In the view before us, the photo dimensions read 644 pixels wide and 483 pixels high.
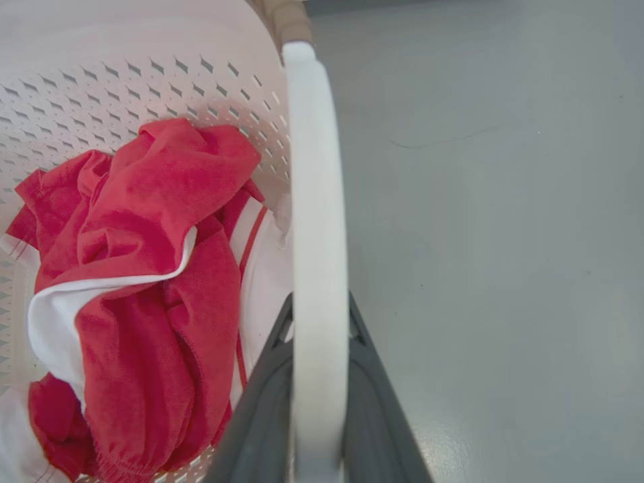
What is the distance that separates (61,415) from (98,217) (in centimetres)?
10.4

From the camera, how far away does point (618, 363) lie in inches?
6.97

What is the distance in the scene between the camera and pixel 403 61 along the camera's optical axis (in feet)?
0.787

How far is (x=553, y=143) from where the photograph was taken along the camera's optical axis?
0.682 feet

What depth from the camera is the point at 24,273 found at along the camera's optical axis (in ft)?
0.776

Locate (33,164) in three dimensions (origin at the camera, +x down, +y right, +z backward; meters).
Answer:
(-0.051, -0.190, -0.211)

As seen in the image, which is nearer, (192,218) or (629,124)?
(192,218)

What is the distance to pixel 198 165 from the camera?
13.9 cm

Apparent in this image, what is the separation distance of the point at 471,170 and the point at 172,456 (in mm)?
228

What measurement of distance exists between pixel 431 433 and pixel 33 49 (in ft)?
0.929

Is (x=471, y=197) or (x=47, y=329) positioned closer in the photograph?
(x=47, y=329)

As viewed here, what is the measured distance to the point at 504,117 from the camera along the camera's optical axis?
0.714ft

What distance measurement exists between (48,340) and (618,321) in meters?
0.278

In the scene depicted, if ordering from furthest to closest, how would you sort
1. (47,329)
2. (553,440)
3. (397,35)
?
(397,35) → (553,440) → (47,329)

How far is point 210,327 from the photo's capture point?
13.5 cm

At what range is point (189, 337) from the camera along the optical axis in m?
0.129

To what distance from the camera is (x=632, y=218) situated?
0.191 m

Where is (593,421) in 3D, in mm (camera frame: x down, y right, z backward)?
(100, 151, -174)

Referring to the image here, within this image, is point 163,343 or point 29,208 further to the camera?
point 29,208

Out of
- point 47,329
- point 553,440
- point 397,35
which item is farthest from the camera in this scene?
point 397,35

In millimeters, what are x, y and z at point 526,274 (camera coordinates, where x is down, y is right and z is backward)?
(19, 121, -197)

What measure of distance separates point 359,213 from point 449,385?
0.120 metres

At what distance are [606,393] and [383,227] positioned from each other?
15.7 centimetres
